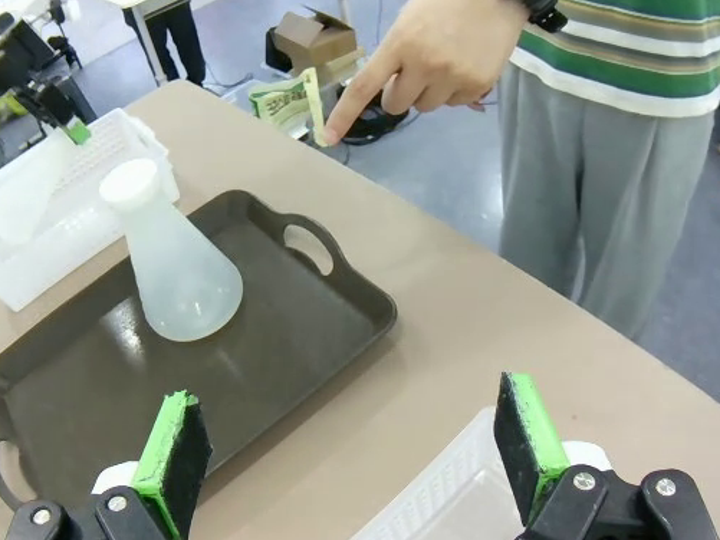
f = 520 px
**Depth of point x=584, y=368 minus depth of point x=533, y=422?
[1] 304 millimetres
[2] 143 millimetres
[3] 67 millimetres
[4] 32 millimetres**
1

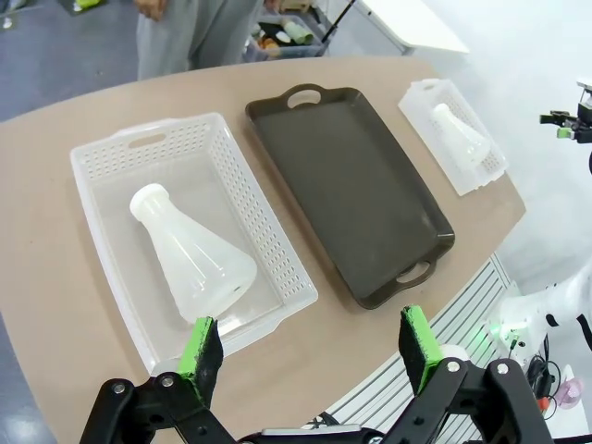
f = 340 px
**Depth of point x=95, y=77 minus depth of point x=424, y=140?
[1] 1622 millimetres
[2] 1068 millimetres
[3] 703 millimetres
[4] 2464 millimetres**
3

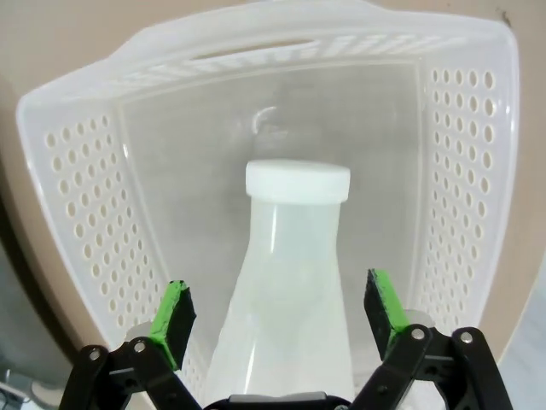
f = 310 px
**Depth of point x=410, y=203 minus depth of point x=237, y=68?
[1] 35 millimetres
[2] 72 millimetres
[3] 150 millimetres
[4] 17 millimetres**
1

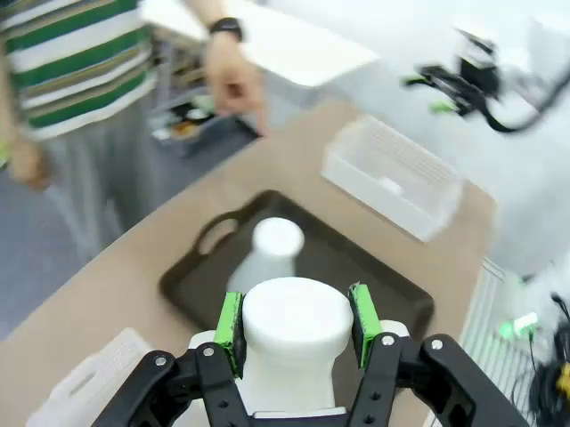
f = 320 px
**Depth of point x=253, y=218 minus depth of point x=110, y=374?
[1] 1048 millimetres
[2] 233 millimetres
[3] 110 millimetres
[4] 495 millimetres**
2

